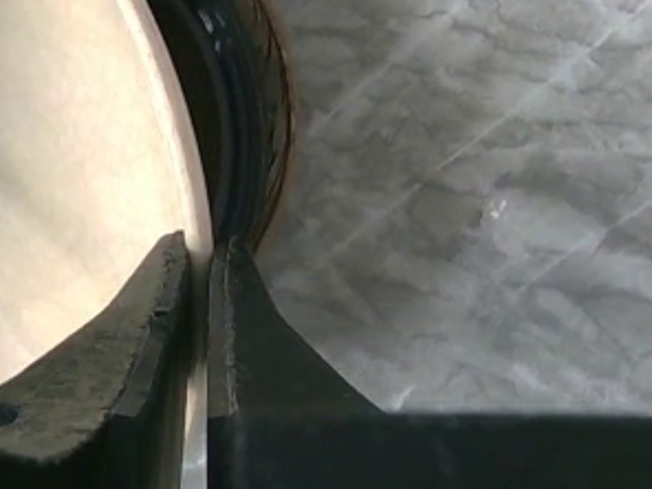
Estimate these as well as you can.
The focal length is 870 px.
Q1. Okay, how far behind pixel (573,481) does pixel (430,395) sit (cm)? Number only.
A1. 20

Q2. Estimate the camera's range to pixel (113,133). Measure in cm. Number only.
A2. 17

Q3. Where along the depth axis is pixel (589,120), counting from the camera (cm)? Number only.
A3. 20

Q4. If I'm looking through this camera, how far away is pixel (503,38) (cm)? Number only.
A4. 21

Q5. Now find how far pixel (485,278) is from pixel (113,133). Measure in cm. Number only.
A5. 10

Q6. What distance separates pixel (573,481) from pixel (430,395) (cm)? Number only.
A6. 21

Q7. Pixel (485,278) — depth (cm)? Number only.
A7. 22

